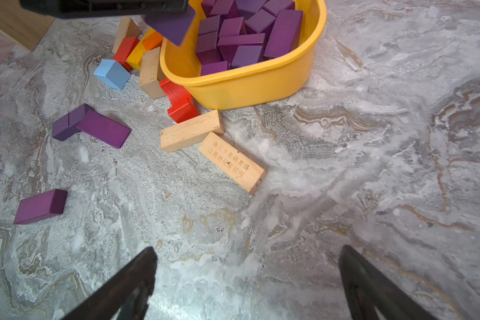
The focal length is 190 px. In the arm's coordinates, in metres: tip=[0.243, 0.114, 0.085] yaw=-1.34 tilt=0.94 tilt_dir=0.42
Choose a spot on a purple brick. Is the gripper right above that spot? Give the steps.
Purple brick: pixel (169, 25)
Spot straight below the gripper: (267, 254)
Error right in the picture ≈ -0.052 m
Error up in the picture ≈ 0.146 m
Picture right, in the arm's axes = (cos(yaw), sin(yaw)) = (cos(-1.34), sin(-1.34)) = (0.229, -0.973)
Picture up, in the arm's axes = (-sin(yaw), cos(yaw)) = (0.973, 0.229)
Move = error right × picture right + error up × picture up = -0.052 × (0.229, -0.973) + 0.146 × (0.973, 0.229) = (0.130, 0.084) m
Goal = tip + move = (0.243, 0.114) + (0.130, 0.084) = (0.373, 0.198) m
Distance to move = √(0.130² + 0.084²) = 0.155 m
Lined up (within 0.02 m)? 0.155 ≥ 0.02, so no
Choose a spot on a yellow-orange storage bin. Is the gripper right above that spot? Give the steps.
Yellow-orange storage bin: pixel (252, 86)
Spot straight below the gripper: (267, 254)
Error right in the picture ≈ -0.002 m
Error up in the picture ≈ 0.135 m
Picture right, in the arm's axes = (cos(yaw), sin(yaw)) = (cos(-1.34), sin(-1.34)) = (0.229, -0.973)
Picture up, in the arm's axes = (-sin(yaw), cos(yaw)) = (0.973, 0.229)
Move = error right × picture right + error up × picture up = -0.002 × (0.229, -0.973) + 0.135 × (0.973, 0.229) = (0.131, 0.033) m
Goal = tip + move = (0.243, 0.114) + (0.131, 0.033) = (0.374, 0.147) m
Distance to move = √(0.131² + 0.033²) = 0.135 m
Lined up (within 0.02 m)? 0.135 ≥ 0.02, so no
